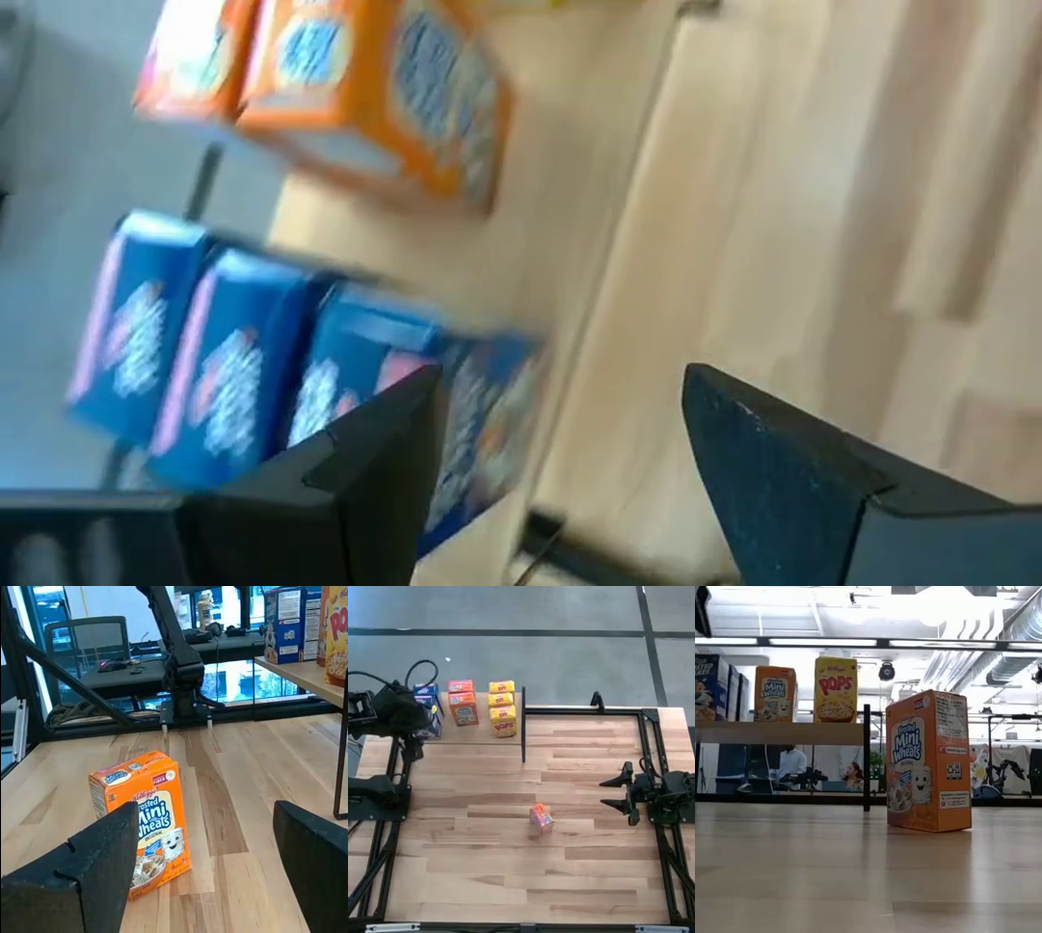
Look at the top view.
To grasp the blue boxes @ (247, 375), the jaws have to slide left.
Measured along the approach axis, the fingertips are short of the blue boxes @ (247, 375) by 0.039 meters.
